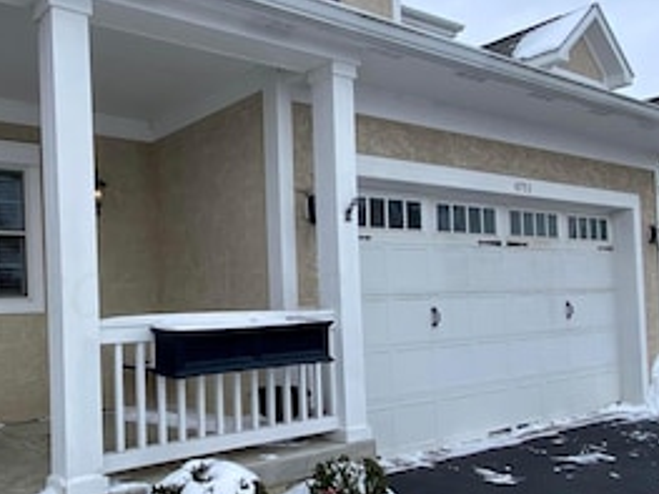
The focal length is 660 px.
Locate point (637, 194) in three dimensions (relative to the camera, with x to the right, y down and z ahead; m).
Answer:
(3.29, -0.55, 8.40)

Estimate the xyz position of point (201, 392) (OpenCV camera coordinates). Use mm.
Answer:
(-747, 832, 3639)

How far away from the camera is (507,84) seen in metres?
5.69

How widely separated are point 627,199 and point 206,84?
523 centimetres

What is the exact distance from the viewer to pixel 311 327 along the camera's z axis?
418 centimetres

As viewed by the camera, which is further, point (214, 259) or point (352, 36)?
point (214, 259)

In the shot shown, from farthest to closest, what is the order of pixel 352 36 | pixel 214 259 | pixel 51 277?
pixel 214 259 > pixel 352 36 > pixel 51 277

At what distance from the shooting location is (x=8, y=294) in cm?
482

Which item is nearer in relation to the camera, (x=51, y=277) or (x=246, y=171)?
(x=51, y=277)

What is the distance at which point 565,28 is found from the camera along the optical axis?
9.55 metres

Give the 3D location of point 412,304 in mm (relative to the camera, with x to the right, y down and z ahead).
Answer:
(625, 503, 5818)

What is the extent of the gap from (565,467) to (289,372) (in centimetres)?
241

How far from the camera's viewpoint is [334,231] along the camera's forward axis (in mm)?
4460

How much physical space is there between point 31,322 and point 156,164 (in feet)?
5.88

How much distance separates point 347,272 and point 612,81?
7223 millimetres

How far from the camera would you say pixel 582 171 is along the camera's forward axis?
25.1 ft

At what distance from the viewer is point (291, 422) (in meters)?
4.11

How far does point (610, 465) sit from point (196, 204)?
3.76 m

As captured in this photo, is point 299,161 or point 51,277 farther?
point 299,161

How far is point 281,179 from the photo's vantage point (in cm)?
480

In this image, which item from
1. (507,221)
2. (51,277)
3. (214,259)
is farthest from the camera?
(507,221)

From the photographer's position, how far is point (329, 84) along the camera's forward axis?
4525 millimetres

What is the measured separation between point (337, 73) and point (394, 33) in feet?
1.41
